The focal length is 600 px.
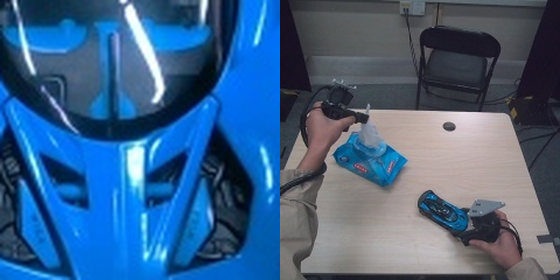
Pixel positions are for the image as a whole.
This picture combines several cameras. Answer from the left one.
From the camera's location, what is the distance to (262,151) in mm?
89

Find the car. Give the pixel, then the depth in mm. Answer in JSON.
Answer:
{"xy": [112, 112], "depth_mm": 88}

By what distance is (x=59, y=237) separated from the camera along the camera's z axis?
82mm

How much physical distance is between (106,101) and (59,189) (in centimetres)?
1.5

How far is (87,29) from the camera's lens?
0.090 metres

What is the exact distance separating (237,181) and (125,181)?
0.052ft

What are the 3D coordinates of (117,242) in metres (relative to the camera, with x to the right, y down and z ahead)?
(-0.003, 0.014, 0.083)

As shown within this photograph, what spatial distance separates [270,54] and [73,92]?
30 millimetres

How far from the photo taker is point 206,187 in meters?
0.088

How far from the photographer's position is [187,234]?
3.35 inches

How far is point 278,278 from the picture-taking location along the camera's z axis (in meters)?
0.086

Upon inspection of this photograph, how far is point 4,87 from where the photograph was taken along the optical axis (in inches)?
3.46

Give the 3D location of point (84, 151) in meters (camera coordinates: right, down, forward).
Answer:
(-0.008, 0.002, 0.086)

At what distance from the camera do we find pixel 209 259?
85 mm
